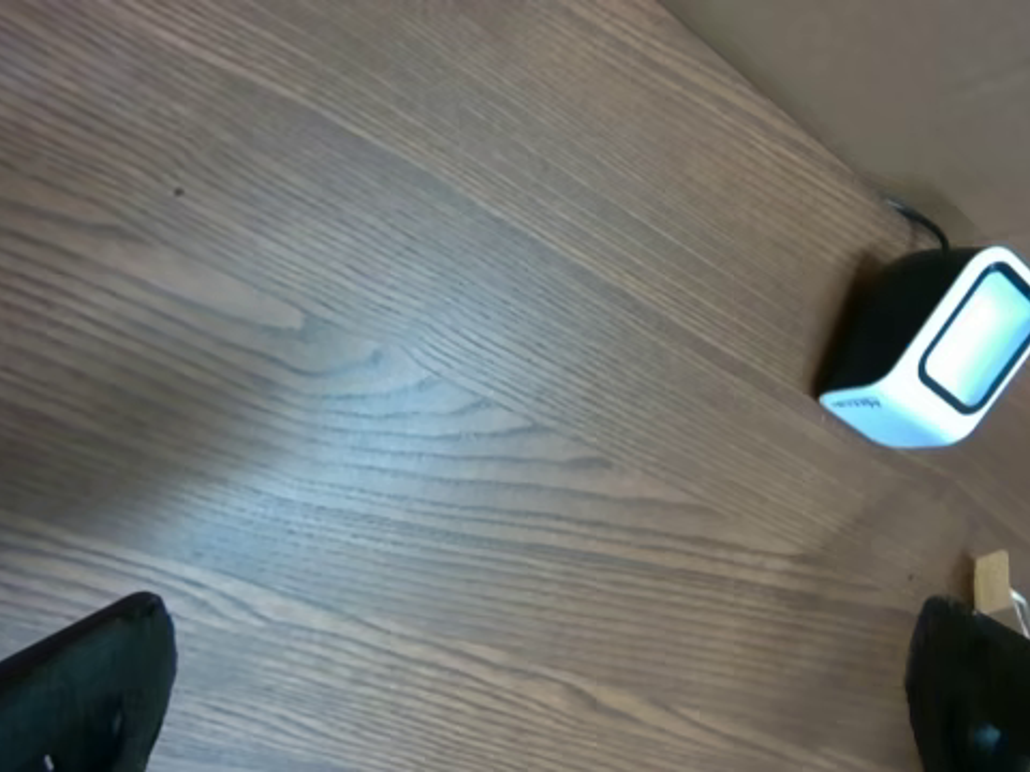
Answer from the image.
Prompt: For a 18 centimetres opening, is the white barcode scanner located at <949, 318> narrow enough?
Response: yes

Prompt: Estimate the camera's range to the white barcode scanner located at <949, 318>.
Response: I'd say 41.3 centimetres.

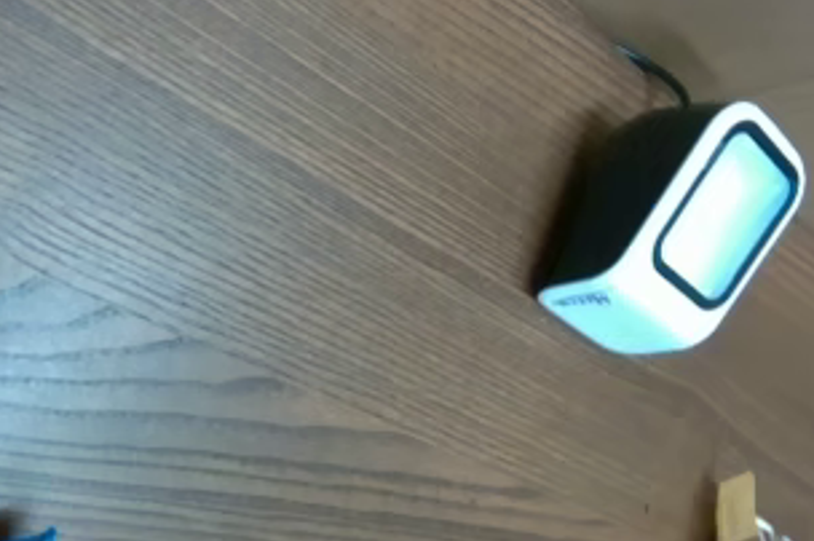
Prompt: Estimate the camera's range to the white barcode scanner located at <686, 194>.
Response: I'd say 42.3 centimetres.

